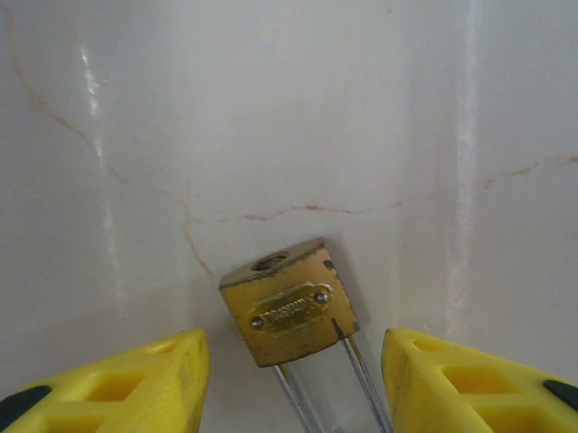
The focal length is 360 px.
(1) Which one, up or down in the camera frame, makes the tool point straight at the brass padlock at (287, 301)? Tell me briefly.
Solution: Direction: up.
